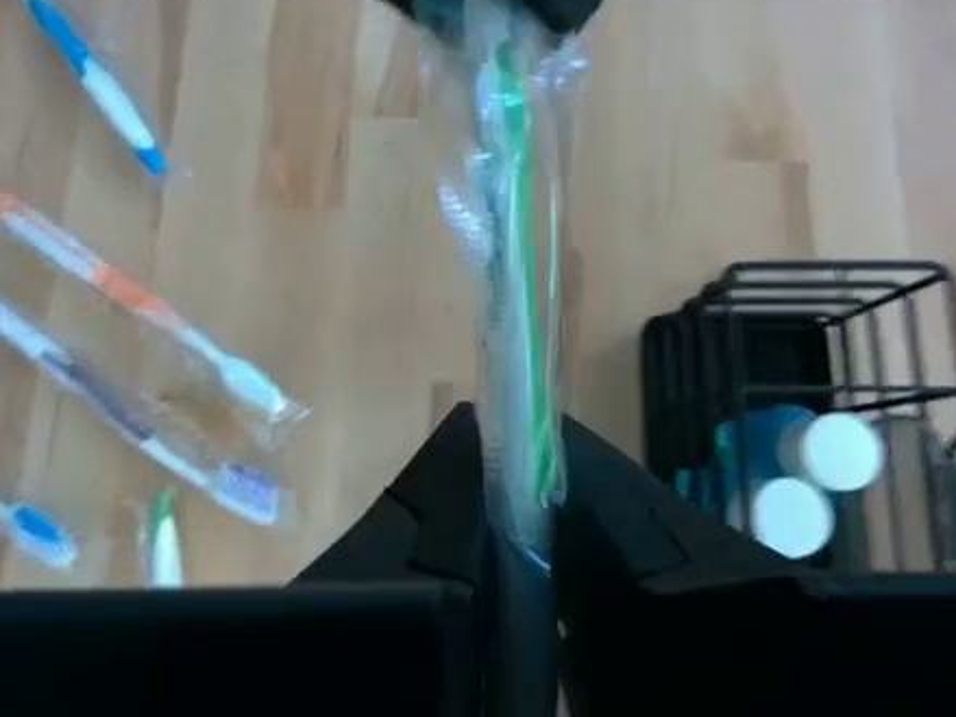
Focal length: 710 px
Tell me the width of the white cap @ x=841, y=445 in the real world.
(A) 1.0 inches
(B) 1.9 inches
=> A
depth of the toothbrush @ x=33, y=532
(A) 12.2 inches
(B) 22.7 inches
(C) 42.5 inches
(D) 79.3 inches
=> A
